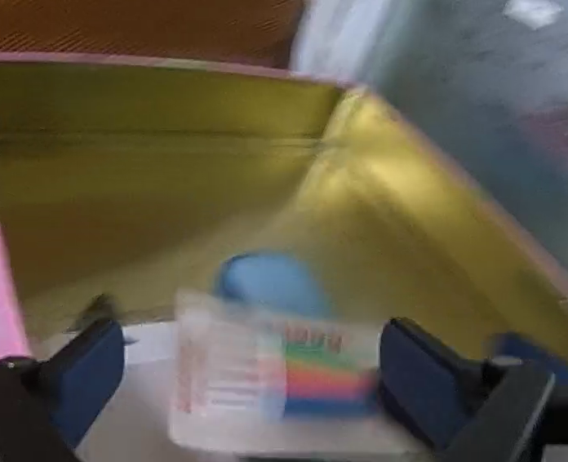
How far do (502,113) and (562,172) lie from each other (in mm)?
76

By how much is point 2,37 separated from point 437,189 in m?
0.339

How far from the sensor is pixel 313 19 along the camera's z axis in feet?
1.982

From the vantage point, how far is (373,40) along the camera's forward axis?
1.898 ft

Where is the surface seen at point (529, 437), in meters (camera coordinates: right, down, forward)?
(0.034, 0.029, 0.078)

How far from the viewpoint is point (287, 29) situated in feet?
2.030

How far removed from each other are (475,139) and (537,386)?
1.545ft

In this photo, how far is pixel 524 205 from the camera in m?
0.512

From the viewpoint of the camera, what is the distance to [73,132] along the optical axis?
40.0cm

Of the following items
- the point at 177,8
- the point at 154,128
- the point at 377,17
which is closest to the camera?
the point at 154,128

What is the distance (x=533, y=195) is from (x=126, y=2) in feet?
1.254

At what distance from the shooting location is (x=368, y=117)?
481mm

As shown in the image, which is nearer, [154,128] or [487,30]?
[154,128]

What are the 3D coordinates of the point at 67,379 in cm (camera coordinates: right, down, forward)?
(-4.2, 2.9, 11.1)

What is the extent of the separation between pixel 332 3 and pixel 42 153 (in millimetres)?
340

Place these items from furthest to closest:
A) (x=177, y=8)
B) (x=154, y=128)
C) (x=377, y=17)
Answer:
1. (x=377, y=17)
2. (x=177, y=8)
3. (x=154, y=128)

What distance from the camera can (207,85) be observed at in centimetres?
43.8

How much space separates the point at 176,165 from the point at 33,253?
0.156 meters

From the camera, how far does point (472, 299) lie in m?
0.412

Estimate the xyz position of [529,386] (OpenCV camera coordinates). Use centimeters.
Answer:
(4.0, 2.6, 9.3)

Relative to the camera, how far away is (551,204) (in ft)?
1.622
